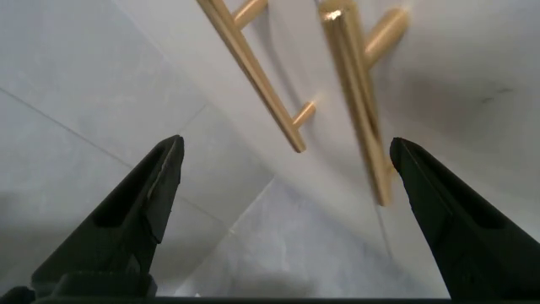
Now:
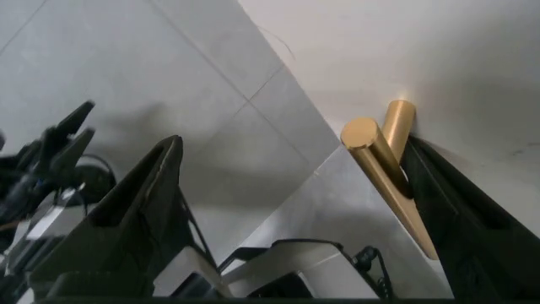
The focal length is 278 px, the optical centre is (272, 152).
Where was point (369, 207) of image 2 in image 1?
[284, 269]
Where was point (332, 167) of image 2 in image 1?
[246, 227]
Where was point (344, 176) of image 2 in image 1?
[259, 234]
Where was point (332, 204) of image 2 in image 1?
[247, 267]
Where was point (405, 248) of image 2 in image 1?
out of view
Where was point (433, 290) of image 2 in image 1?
out of view
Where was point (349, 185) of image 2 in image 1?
[265, 243]
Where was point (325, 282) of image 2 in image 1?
out of view
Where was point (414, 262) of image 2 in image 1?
out of view
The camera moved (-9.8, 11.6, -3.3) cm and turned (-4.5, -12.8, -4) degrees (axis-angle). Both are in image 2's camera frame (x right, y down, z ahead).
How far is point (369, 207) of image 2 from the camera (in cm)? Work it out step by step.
Match in image 1: (284, 269)
Lens distortion: small
Without the rotation = (284, 269) rotated by (4.5, 12.8, 4) degrees = (339, 250)
Disparity in y = 250 − 207 = 43 px
Pixels from centre = 250 − 152 = 98 px
Depth = (focal length × move down − pixels from centre × move ahead) ÷ disparity = (278 × 11.6 − 98 × (-3.3)) ÷ 43 = (3224.8 − (-323.4)) ÷ 43 = 3548.2 ÷ 43 = 82.5 cm
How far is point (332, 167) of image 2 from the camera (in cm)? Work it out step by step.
Match in image 1: (246, 227)
Lens distortion: small
Without the rotation = (246, 227) rotated by (4.5, 12.8, 4) degrees = (304, 204)
Disparity in y = 204 − 167 = 37 px
Pixels from centre = 204 − 152 = 52 px
Depth = (focal length × move down − pixels from centre × move ahead) ÷ disparity = (278 × 11.6 − 52 × (-3.3)) ÷ 37 = (3224.8 − (-171.6)) ÷ 37 = 3396.4 ÷ 37 = 91.8 cm
